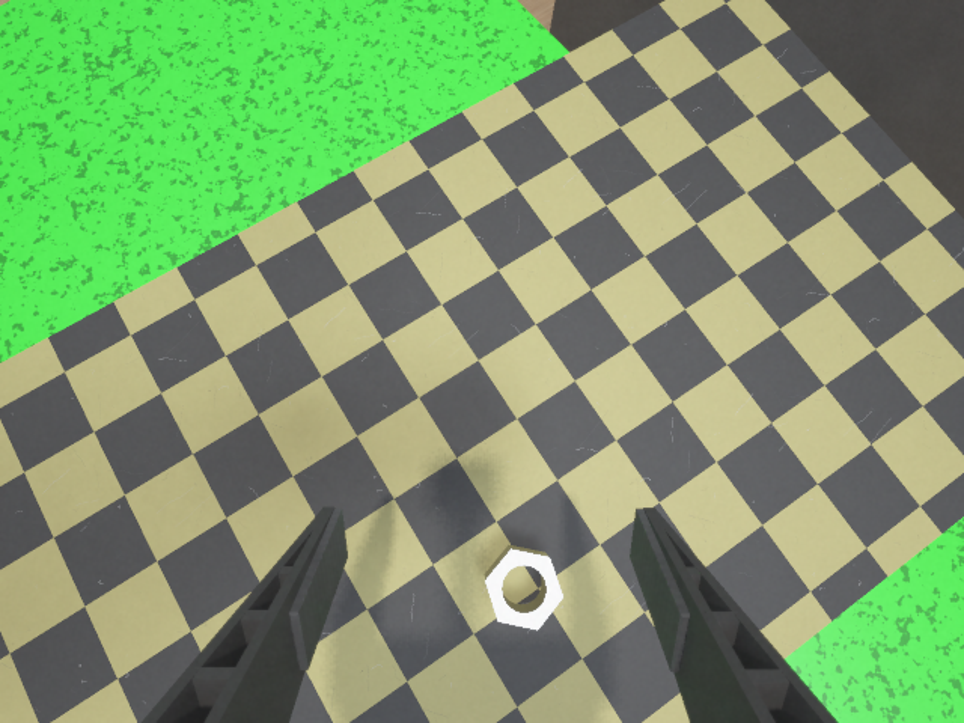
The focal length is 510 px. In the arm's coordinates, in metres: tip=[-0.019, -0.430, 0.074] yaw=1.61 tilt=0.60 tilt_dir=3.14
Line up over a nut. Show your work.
Nut: pixel (539, 603)
Where the gripper would land, going straight down: (481, 507)
Offset right in the image ≈ 0.028 m
Offset up in the image ≈ -0.042 m
Image right, in the arm's axes = (cos(yaw), sin(yaw)) = (cos(1.61), sin(1.61)) = (-0.039, 0.999)
Image up, in the arm's axes = (-sin(yaw), cos(yaw)) = (-0.999, -0.039)
Move = offset right * image right + offset up * image up = 0.028 * (-0.039, 0.999) + (-0.042) * (-0.999, -0.039) = (0.041, 0.030) m
Target = tip + move = (-0.019, -0.430) + (0.041, 0.030) = (0.022, -0.400) m
Length of the move = sqrt(0.041^2 + 0.030^2) = 0.051 m
Lined up before the move (within 0.02 m)? 0.051 >= 0.02, so no
